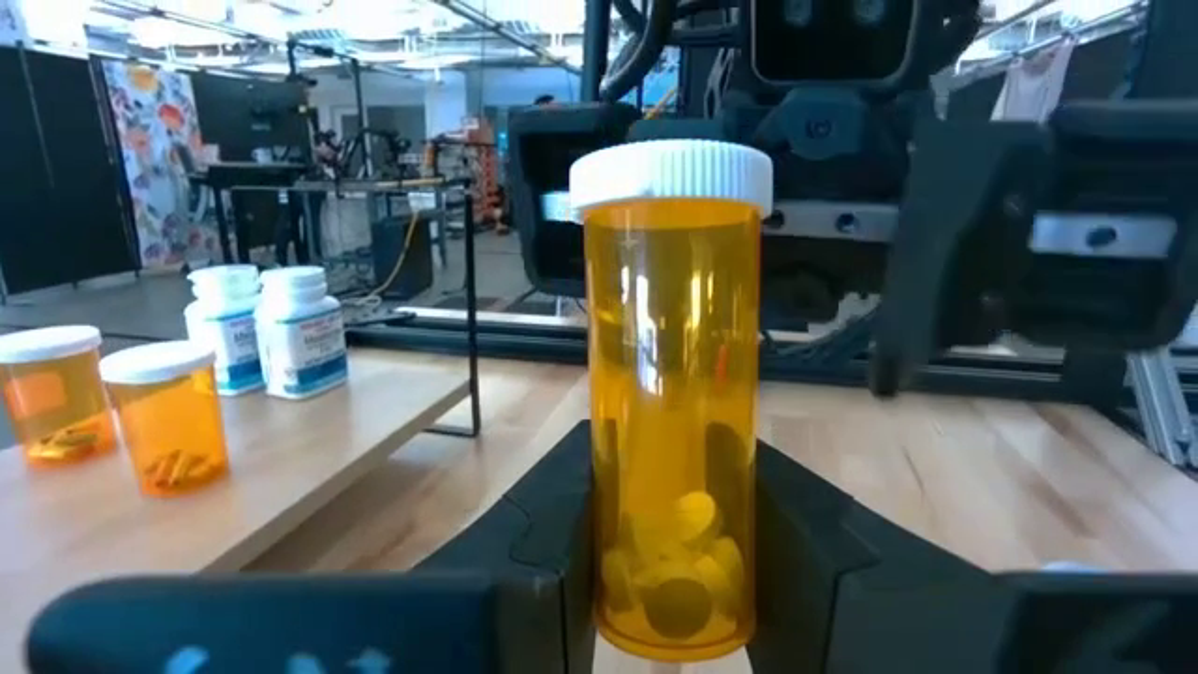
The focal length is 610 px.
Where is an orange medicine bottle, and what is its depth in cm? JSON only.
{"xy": [676, 392], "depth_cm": 7.7}
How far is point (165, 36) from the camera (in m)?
3.753
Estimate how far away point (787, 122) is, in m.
0.167
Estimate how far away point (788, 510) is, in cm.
7.2
